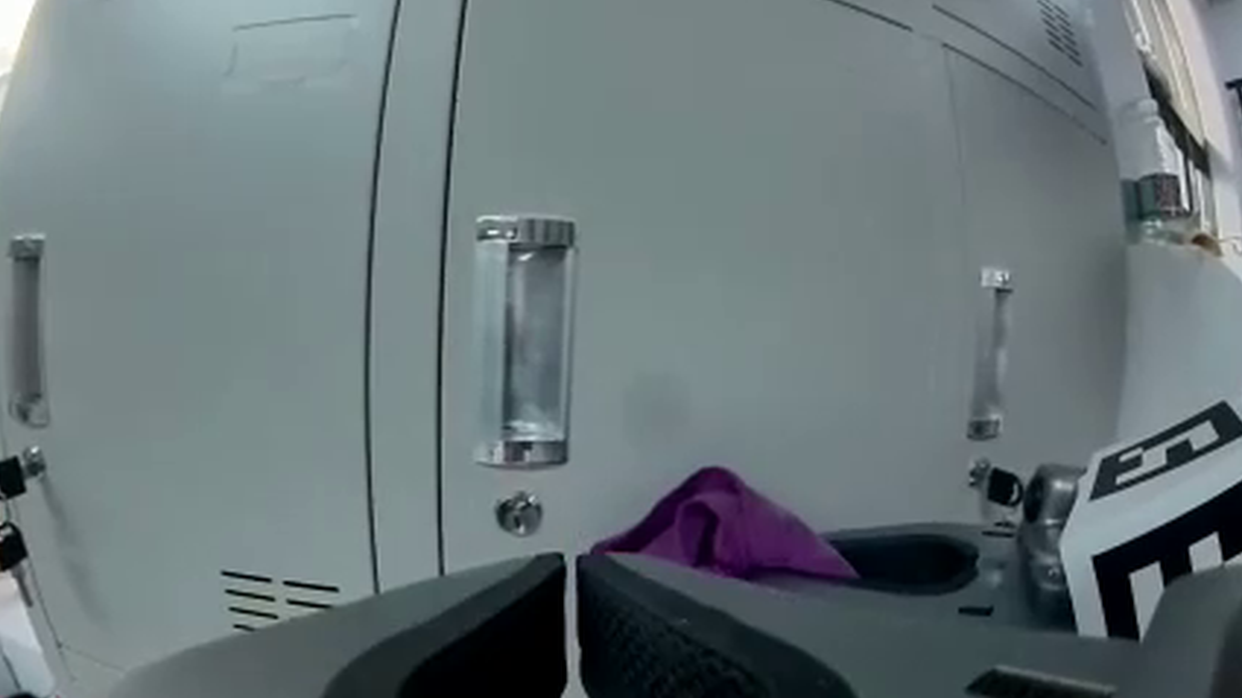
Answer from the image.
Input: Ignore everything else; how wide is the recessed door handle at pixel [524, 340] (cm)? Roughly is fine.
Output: Just about 4 centimeters.
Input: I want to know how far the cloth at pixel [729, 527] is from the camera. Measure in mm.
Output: Somewhere near 175 millimeters.
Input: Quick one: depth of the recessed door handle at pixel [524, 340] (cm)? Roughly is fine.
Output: Around 18 centimeters.
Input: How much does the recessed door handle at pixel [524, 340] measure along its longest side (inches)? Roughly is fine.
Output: It's 4 inches long.
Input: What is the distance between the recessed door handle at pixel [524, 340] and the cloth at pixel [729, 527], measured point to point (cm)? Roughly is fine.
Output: Roughly 12 centimeters in a straight line.
